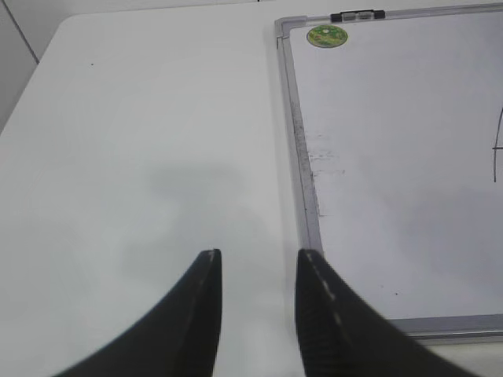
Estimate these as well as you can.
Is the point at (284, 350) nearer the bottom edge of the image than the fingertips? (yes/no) Yes.
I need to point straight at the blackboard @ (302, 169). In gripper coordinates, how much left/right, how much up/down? 5.0 centimetres right; 6.4 centimetres down.
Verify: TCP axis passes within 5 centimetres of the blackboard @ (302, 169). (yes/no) No.
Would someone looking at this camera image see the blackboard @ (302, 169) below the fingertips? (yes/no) No.
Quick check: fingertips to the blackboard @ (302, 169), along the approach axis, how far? 28.2 centimetres.
